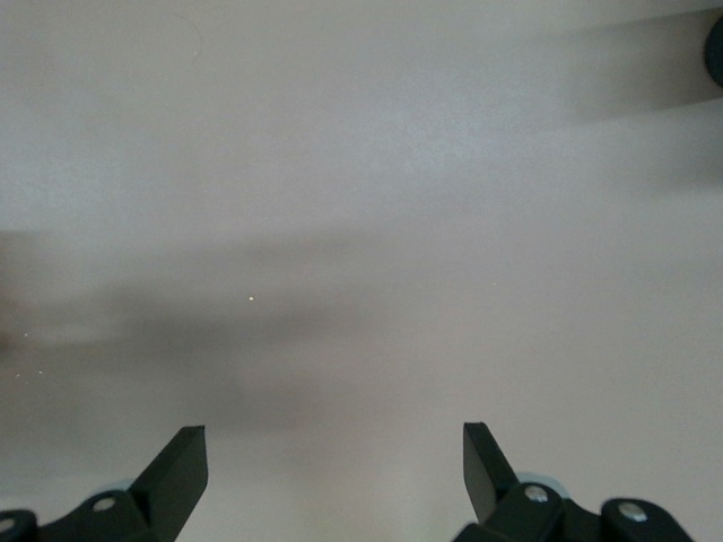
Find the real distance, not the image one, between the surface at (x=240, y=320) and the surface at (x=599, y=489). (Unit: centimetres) 55.1
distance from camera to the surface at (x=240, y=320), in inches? 22.6
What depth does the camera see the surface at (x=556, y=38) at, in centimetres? 49.6
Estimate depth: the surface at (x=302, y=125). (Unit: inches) 20.6
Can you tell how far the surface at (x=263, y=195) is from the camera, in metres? 0.541
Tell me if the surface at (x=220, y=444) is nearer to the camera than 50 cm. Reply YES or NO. NO.
